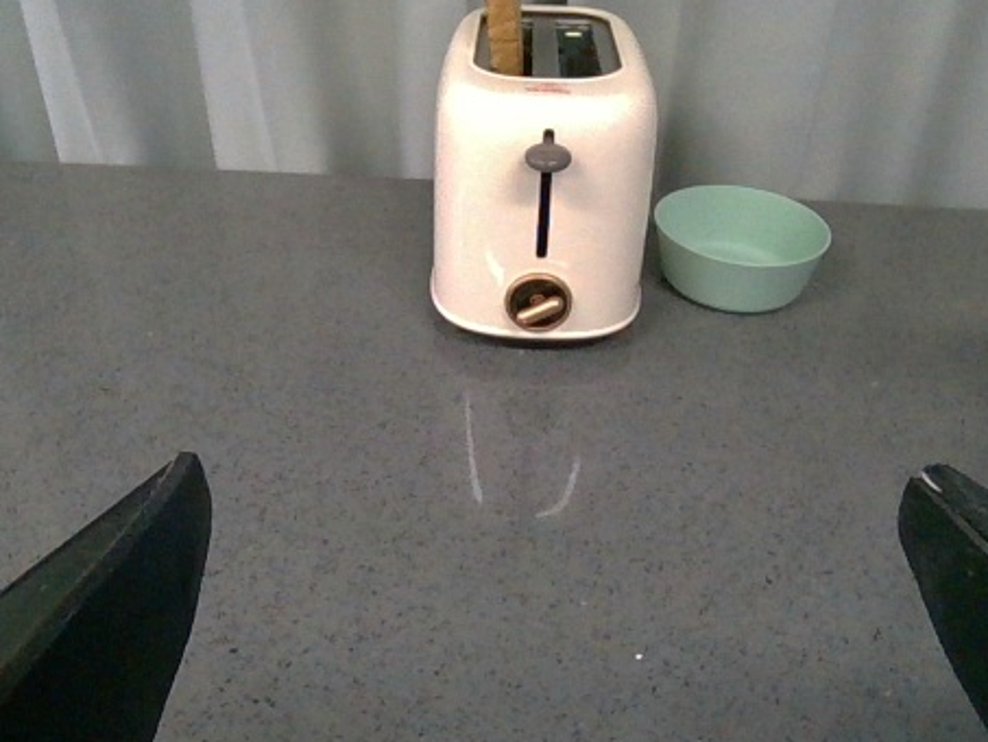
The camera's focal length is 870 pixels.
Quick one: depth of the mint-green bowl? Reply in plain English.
Somewhere near 0.651 metres.
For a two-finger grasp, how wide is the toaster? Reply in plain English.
I'd say 0.124 metres.
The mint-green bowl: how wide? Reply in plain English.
That'd be about 0.112 metres.
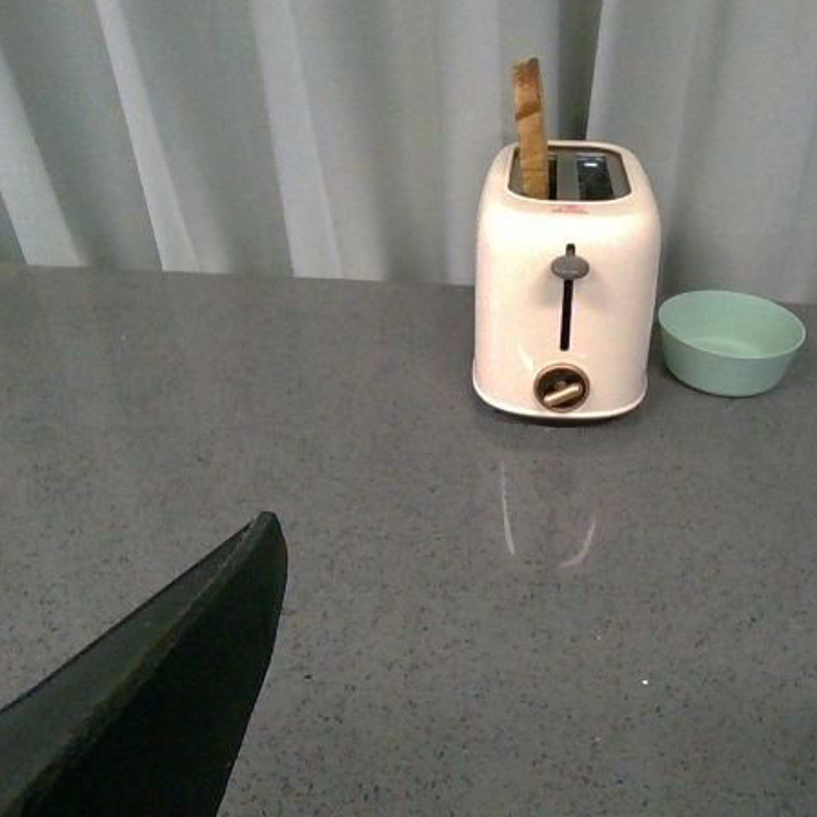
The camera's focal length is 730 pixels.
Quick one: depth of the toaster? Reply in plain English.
Somewhere near 0.462 metres.
